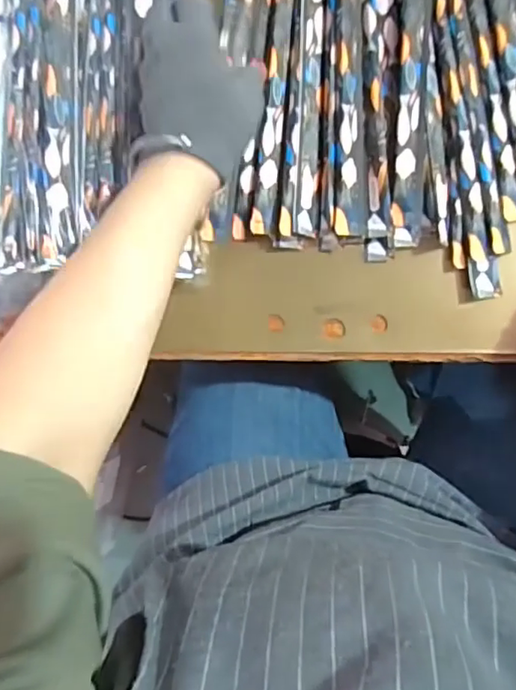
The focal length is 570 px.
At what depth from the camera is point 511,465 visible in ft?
1.51

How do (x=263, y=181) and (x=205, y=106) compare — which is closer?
(x=205, y=106)

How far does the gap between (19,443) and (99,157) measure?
24.0cm

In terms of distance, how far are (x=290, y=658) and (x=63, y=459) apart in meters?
0.14

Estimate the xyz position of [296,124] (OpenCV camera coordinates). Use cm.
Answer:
(3.0, -16.7, 43.7)

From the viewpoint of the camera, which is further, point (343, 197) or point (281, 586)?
point (343, 197)

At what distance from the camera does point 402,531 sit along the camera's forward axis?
0.39 m

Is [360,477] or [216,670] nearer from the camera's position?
[216,670]

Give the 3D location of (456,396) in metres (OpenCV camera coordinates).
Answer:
(0.178, 0.046, 0.501)

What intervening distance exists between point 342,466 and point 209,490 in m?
0.12

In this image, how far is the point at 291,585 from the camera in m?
0.24

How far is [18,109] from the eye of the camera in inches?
16.29

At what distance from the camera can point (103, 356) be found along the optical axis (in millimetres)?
304

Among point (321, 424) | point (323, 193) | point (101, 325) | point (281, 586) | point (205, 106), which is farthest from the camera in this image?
point (321, 424)

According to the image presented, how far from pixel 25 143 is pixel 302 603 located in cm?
35.7

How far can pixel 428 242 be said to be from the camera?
43.5 cm

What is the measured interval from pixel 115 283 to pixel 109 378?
51 millimetres

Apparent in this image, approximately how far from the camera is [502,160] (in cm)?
42.9

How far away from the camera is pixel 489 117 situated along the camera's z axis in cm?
43.0

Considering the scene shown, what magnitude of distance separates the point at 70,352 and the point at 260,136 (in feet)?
0.81

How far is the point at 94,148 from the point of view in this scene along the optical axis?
423 millimetres

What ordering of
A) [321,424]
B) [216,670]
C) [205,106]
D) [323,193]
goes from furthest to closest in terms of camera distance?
[321,424] > [323,193] > [205,106] > [216,670]

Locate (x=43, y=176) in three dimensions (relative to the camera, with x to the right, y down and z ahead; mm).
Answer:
(-150, -118, 413)
